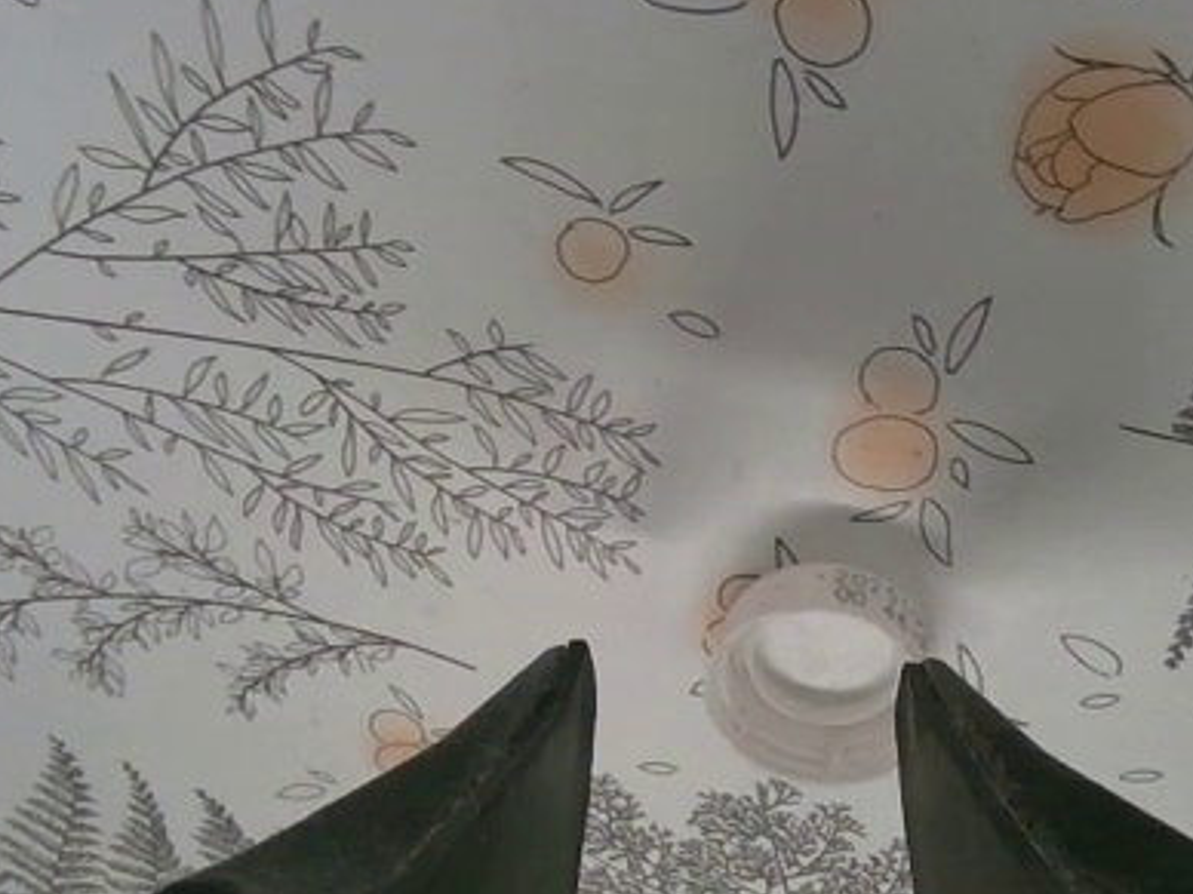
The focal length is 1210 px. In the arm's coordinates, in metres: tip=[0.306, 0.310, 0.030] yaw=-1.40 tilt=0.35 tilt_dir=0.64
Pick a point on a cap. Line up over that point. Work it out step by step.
Cap: pixel (819, 671)
Spot straight below the gripper: (762, 602)
Offset right in the image ≈ 0.008 m
Offset up in the image ≈ -0.012 m
Image right, in the arm's axes = (cos(yaw), sin(yaw)) = (cos(-1.40), sin(-1.40)) = (0.170, -0.985)
Image up, in the arm's axes = (-sin(yaw), cos(yaw)) = (0.985, 0.170)
Move = offset right × image right + offset up × image up = 0.008 × (0.170, -0.985) + (-0.012) × (0.985, 0.170) = (-0.010, -0.010) m
Goal = tip + move = (0.306, 0.310) + (-0.010, -0.010) = (0.296, 0.300) m
Length of the move = √((-0.010)² + (-0.010)²) = 0.014 m
Lined up before moving (within 0.02 m)? 0.014 < 0.02, so yes
